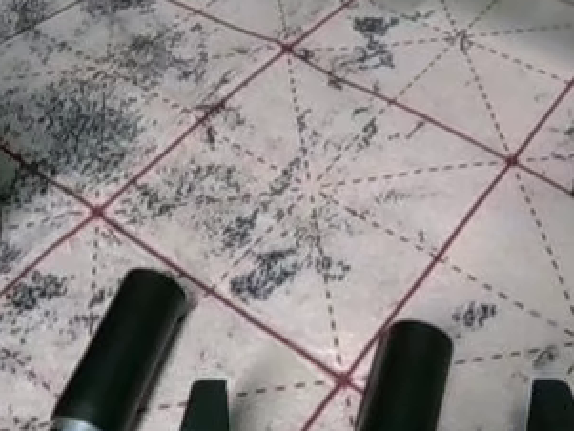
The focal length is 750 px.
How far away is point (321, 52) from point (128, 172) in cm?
9.3

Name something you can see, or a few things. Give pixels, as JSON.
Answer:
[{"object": "water-based marker", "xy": [403, 403]}]

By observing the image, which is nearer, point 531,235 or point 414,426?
point 414,426

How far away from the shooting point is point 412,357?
7.67 inches

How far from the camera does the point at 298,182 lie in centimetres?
25.9

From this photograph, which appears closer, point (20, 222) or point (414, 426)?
point (414, 426)

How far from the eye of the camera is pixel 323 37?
307 mm

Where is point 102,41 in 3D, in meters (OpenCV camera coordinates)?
(-0.076, -0.072, 0.312)

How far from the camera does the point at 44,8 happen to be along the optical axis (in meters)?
0.33

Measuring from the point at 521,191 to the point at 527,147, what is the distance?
0.070ft

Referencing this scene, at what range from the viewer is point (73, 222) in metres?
0.25

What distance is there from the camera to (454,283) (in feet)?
0.75

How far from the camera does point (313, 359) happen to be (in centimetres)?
21.7

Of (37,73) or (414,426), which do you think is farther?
(37,73)

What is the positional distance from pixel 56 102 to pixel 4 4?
76 mm

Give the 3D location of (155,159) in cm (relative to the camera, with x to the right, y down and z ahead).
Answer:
(-4.6, -2.0, 26.9)

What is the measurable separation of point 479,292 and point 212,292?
81mm

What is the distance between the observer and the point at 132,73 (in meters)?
0.30
